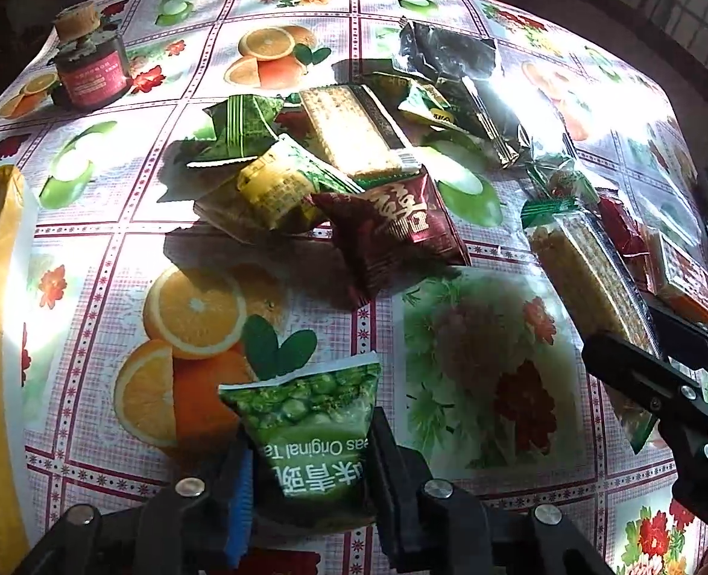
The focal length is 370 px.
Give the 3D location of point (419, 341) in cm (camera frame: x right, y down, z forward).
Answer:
(2.8, 2.3, 15.6)

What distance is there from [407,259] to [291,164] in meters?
0.065

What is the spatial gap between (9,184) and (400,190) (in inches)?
7.69

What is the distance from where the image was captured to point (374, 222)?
0.476 ft

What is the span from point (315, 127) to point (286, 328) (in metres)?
0.114

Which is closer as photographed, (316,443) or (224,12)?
(316,443)

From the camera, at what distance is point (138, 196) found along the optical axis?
177 millimetres

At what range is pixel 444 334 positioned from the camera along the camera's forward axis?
159 mm

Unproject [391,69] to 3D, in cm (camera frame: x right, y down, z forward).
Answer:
(3.2, -16.7, 24.9)

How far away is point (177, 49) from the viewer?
0.254 m

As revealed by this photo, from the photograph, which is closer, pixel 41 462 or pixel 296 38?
pixel 41 462

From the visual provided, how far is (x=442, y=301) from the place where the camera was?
16.7cm

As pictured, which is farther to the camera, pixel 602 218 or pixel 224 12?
pixel 224 12

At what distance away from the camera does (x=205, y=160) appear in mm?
174

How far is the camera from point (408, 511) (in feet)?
0.232

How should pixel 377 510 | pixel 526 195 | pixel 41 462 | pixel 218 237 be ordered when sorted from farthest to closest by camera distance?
1. pixel 526 195
2. pixel 218 237
3. pixel 41 462
4. pixel 377 510

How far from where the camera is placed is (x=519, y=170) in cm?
23.1

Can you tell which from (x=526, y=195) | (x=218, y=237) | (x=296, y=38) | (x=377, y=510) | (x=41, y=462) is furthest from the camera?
(x=296, y=38)

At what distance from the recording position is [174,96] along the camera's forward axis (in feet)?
0.753

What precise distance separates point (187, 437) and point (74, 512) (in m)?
0.069

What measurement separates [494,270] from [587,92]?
0.910 feet

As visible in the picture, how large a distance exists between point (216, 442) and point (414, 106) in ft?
0.689

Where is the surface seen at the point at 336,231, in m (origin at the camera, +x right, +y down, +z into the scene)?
(-0.007, -0.023, 0.149)
